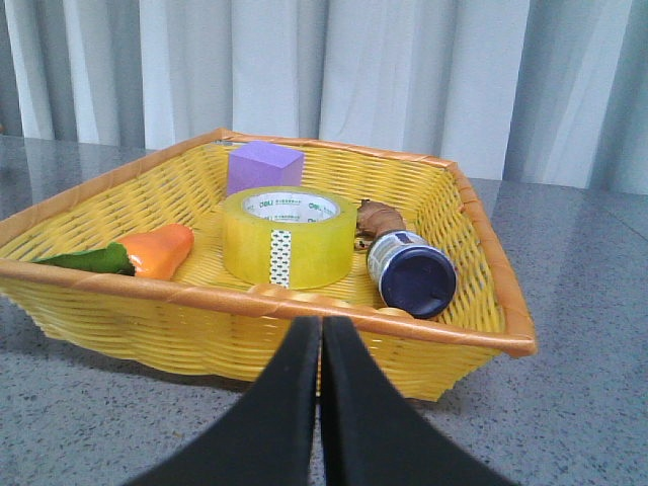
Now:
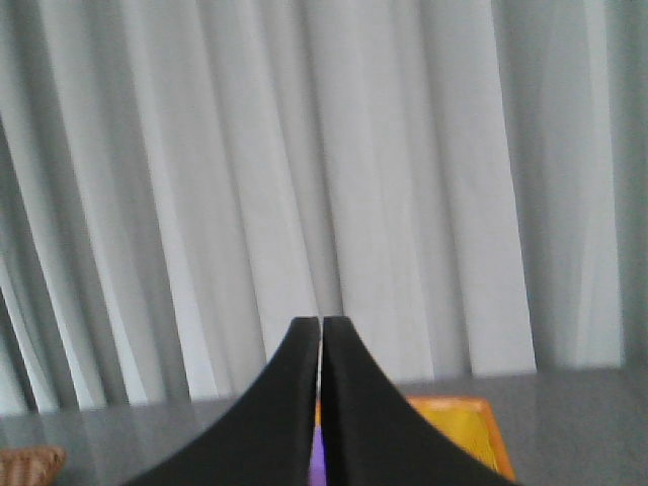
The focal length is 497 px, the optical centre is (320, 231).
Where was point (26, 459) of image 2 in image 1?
out of view
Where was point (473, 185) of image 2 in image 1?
out of view
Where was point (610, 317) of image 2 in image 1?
[590, 133]
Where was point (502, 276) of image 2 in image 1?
[496, 68]
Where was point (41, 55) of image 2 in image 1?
out of view
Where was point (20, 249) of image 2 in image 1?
out of view
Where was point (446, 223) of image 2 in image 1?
out of view
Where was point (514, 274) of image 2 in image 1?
[509, 68]
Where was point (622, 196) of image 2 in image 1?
out of view
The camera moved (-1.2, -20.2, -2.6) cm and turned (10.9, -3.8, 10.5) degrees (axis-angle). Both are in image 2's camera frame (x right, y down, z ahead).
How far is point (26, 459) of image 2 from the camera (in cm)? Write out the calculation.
In image 1: out of view, so can't triangulate
Depth ~ 60.5 cm
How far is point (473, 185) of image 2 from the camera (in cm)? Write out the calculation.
In image 1: out of view, so can't triangulate
Depth ~ 71.0 cm
